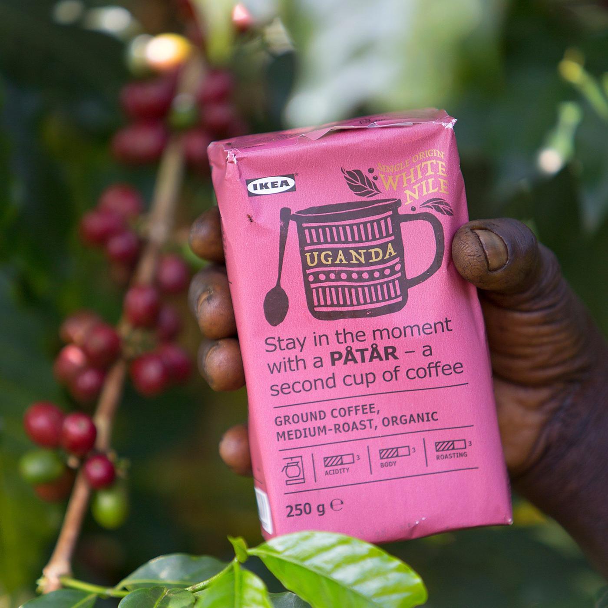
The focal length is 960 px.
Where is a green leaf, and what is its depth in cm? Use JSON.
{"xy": [173, 571], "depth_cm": 32.3}
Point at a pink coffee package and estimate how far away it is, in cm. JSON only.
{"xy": [360, 331], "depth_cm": 31.1}
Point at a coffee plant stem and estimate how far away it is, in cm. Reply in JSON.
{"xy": [117, 369], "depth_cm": 43.3}
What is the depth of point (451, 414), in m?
0.313
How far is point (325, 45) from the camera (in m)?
0.380
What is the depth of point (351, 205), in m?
0.312
